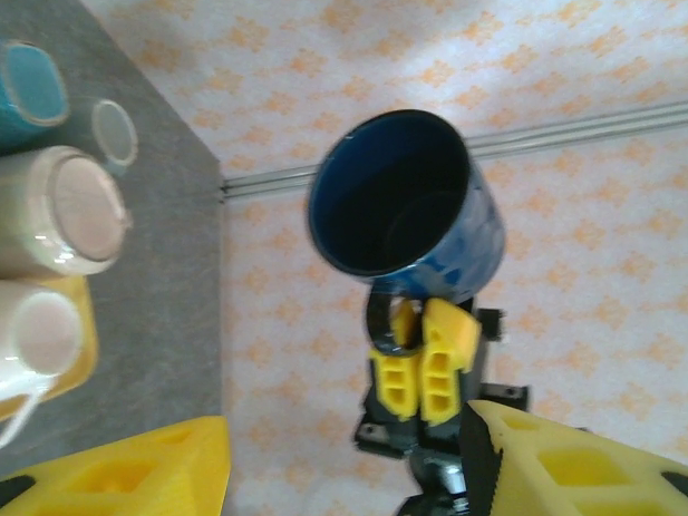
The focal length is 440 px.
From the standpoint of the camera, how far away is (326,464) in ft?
2.403

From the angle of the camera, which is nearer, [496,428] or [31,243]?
[496,428]

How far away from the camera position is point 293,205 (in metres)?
0.892

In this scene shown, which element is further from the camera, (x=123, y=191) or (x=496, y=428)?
(x=123, y=191)

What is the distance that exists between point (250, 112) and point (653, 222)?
716 mm

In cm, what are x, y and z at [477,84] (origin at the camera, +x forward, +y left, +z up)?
(70.0, -21.3, 27.7)

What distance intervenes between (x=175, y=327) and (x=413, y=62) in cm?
50.7

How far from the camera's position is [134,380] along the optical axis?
0.489 m

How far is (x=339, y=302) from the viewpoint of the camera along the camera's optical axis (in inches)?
32.06

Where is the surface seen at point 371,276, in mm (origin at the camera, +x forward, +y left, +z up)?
(201, -13, -9)

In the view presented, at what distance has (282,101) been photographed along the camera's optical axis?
0.700 m

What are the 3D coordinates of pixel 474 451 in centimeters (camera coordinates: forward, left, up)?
(8.4, -2.5, -3.7)

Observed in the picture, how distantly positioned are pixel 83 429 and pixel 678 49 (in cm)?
92.5

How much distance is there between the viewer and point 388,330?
0.206 meters

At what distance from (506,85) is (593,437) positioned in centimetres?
73.8

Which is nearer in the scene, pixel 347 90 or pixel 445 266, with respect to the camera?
pixel 445 266

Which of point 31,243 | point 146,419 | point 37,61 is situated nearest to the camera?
point 31,243

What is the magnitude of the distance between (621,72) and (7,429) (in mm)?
882

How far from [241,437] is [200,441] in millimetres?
760

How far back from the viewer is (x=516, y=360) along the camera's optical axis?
2.423ft

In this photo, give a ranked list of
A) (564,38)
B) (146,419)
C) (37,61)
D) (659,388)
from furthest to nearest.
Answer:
(659,388), (564,38), (146,419), (37,61)

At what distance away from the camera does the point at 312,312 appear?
818mm

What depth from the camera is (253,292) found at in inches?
33.50
